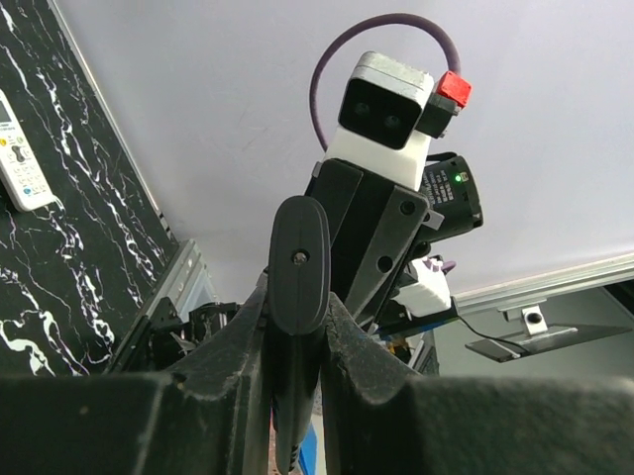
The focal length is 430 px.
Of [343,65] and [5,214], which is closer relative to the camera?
[5,214]

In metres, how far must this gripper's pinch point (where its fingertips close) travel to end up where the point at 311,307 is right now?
0.054

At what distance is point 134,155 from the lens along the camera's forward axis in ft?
2.559

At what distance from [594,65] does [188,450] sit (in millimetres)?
859

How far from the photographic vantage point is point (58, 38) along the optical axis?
60.4 centimetres

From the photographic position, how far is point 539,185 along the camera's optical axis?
0.812 metres

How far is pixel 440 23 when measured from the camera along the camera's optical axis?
67.4 cm

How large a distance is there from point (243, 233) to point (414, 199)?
66.3 centimetres

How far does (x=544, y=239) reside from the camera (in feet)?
2.854

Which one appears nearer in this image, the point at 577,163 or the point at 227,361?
the point at 227,361

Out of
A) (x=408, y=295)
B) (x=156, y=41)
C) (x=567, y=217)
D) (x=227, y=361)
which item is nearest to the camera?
(x=227, y=361)

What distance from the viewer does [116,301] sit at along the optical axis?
57.7 cm

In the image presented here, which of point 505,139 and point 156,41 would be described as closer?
point 156,41

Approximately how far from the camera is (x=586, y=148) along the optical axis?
77.5 centimetres

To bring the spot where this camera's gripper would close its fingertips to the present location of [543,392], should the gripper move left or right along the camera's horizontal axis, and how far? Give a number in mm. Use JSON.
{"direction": "right", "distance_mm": 25}

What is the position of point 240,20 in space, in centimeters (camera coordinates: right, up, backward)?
(-12.2, 34.5, -67.7)

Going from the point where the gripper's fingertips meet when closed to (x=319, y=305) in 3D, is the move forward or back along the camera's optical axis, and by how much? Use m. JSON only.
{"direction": "back", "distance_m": 0.053}

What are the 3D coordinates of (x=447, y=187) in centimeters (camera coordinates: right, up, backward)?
(9.3, 3.6, -30.9)

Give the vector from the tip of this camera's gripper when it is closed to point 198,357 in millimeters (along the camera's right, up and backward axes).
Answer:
(-16, -5, 65)

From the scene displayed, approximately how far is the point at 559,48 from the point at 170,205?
2.381 feet

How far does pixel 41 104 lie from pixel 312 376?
588mm

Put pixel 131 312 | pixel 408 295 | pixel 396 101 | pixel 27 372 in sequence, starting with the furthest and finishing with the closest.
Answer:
pixel 131 312, pixel 408 295, pixel 27 372, pixel 396 101

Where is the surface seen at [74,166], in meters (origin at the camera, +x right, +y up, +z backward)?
(-0.328, 0.096, -0.566)

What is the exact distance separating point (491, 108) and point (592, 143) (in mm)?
201

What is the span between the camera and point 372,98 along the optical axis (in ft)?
0.743

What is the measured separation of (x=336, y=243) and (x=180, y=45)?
2.008 ft

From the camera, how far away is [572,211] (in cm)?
83.9
